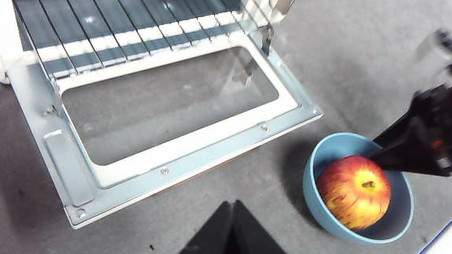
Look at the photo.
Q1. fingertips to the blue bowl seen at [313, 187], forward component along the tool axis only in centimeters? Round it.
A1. 20

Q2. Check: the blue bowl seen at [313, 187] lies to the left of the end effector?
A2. no

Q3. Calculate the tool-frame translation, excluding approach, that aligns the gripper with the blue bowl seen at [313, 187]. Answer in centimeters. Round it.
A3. right 8, then down 11

